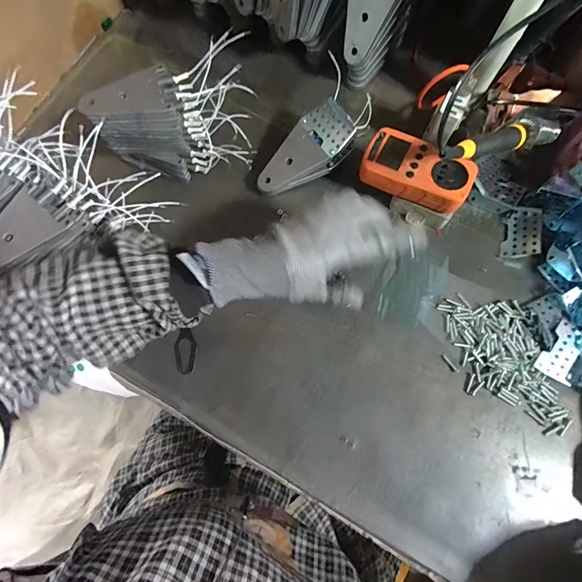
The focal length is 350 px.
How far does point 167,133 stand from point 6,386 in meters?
0.305

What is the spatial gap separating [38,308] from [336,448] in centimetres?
31.5

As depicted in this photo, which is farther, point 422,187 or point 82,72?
point 82,72

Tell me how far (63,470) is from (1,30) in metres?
1.247

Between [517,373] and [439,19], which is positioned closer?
[517,373]

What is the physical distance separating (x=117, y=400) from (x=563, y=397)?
4.197 feet

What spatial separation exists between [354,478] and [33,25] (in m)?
0.723

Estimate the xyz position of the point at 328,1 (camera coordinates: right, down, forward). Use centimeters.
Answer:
(4.8, -37.5, 45.0)

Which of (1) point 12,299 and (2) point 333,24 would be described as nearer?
(1) point 12,299

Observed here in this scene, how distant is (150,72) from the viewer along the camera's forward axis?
0.398 metres

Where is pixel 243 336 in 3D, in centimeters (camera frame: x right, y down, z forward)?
(-5.8, 5.6, 42.7)

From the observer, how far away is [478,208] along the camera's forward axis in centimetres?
47.0

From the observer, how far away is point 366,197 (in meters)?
0.330

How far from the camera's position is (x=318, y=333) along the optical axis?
421 millimetres

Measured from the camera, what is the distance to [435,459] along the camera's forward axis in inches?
15.12

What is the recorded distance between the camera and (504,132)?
36.0 centimetres

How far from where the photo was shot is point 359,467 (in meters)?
0.381

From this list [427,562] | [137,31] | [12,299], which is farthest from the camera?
[137,31]

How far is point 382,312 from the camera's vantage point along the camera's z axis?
0.337 metres

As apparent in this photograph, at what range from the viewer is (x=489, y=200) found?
0.465 metres

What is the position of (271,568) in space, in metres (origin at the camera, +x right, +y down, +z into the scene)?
(-0.014, 0.198, 0.248)

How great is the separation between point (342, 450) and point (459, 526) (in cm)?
14.0

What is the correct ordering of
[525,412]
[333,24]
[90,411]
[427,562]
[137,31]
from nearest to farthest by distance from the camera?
[427,562] → [525,412] → [333,24] → [137,31] → [90,411]
